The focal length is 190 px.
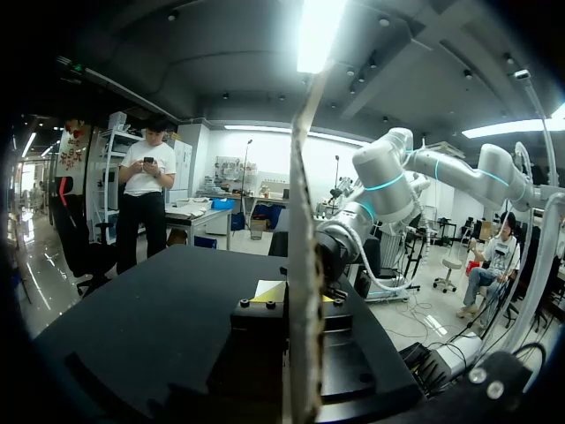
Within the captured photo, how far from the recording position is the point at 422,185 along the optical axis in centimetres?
114.2

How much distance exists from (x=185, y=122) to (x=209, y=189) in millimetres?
1935

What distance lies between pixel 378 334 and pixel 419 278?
8.426 feet

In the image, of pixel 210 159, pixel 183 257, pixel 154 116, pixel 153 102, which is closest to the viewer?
pixel 183 257

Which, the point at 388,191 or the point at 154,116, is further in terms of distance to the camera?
the point at 154,116

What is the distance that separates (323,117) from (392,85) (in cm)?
200.7

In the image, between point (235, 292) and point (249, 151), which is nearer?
point (235, 292)

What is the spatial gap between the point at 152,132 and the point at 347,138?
4.542 meters

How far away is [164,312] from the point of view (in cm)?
29.0

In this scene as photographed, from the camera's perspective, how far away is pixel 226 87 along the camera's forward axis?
132.24 inches

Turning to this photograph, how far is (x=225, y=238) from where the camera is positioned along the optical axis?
3.454 metres

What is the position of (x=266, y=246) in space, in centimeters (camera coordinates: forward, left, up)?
(318.8, 43.3, -47.8)

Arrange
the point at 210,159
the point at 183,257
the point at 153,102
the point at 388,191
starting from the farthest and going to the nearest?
the point at 210,159
the point at 153,102
the point at 183,257
the point at 388,191

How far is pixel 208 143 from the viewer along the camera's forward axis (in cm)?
447.9

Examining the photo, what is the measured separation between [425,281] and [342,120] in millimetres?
4064

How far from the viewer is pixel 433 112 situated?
2.784 meters

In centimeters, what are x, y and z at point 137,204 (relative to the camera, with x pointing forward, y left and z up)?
(104.5, 116.2, 10.6)

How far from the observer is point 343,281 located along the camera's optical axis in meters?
0.558

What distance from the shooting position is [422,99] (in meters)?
2.514

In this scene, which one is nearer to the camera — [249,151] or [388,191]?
[388,191]

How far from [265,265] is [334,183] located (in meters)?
4.438

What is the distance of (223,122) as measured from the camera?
13.512 feet

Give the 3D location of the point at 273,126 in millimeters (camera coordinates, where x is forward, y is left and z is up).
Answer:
(4314, 455, 2338)
